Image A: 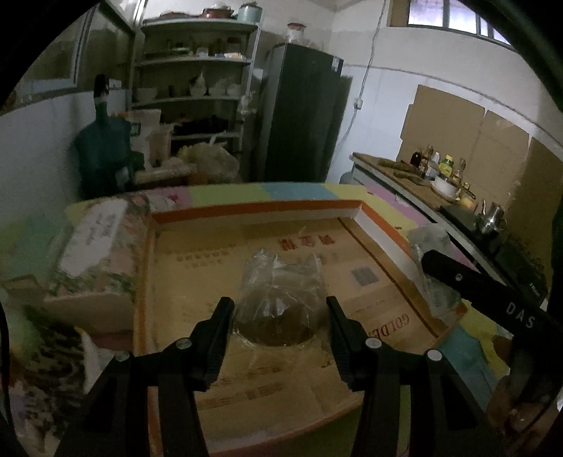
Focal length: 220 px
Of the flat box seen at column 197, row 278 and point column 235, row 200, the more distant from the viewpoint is point column 235, row 200.
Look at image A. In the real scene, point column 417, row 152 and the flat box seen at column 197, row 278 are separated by 154.0 centimeters, point to point.
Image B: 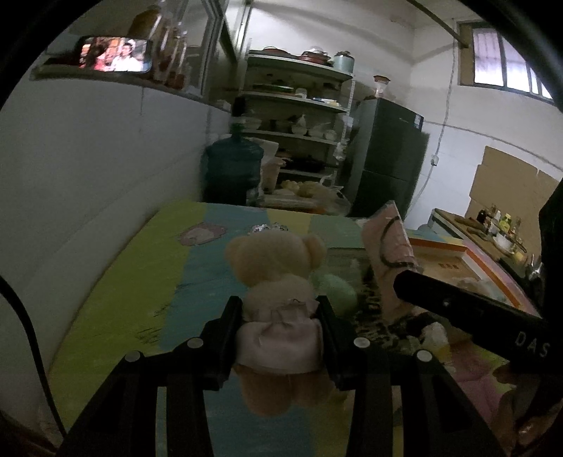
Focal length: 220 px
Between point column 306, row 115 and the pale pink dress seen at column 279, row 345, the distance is 218.6 centimeters.
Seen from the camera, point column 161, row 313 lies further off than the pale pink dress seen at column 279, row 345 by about 11.3 centimeters.
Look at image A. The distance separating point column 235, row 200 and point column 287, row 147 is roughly 164.3 centimeters.
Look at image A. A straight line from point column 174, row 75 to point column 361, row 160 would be 168.6 centimeters long.
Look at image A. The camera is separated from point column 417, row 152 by 114.7 centimeters.
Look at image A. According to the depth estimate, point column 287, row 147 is 176.0 centimeters from the camera.
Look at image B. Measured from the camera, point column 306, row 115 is 181.9 centimeters away.
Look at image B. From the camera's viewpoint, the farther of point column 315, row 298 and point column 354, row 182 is point column 354, row 182.
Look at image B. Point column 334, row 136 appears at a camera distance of 179.6 centimeters.
